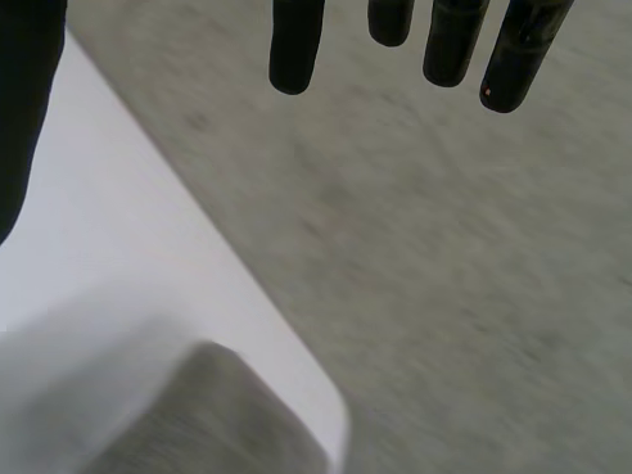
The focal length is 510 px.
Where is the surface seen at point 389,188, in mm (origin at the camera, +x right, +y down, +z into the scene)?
(92, -61, 639)

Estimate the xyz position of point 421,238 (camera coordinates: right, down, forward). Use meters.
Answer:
(0.133, 0.001, 0.647)

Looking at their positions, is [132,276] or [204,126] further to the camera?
[204,126]

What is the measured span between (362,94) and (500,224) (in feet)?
0.76

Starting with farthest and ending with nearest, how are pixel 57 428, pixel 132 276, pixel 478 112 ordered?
pixel 478 112 > pixel 132 276 > pixel 57 428

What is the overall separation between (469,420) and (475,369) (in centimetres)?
7.6

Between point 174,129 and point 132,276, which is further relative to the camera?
point 174,129

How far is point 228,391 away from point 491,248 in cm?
39.1

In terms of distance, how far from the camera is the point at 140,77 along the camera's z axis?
26.01 inches

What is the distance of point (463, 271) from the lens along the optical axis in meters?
0.65

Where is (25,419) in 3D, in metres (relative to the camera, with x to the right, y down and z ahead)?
(-0.178, 0.112, 0.302)

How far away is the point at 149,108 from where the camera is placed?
0.67 meters

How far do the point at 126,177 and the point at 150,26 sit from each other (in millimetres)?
222

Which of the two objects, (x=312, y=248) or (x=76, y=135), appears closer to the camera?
(x=76, y=135)

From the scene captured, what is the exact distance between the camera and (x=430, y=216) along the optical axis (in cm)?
63.9

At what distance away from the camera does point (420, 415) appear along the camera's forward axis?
2.322ft

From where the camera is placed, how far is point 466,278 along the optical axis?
2.131 ft

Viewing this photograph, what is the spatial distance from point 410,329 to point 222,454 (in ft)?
1.29

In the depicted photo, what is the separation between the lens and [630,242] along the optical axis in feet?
1.98

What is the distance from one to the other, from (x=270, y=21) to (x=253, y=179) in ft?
0.65

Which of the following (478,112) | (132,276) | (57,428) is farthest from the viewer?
(478,112)

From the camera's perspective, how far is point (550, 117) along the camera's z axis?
58.7 centimetres

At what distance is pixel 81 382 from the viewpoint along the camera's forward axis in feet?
1.16
